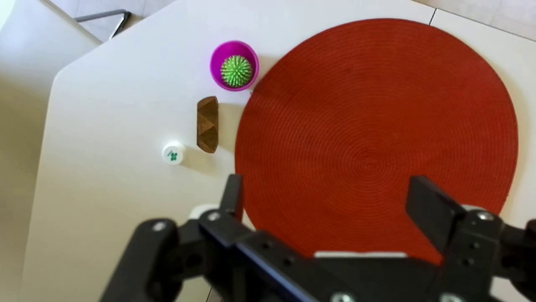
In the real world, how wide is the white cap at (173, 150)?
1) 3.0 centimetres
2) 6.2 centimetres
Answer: 1)
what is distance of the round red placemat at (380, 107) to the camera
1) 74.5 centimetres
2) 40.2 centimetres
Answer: 2)
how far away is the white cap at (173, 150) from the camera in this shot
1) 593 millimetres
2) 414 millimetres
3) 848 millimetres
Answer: 2)
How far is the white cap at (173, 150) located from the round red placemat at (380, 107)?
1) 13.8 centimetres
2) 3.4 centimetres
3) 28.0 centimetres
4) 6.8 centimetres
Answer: 3)
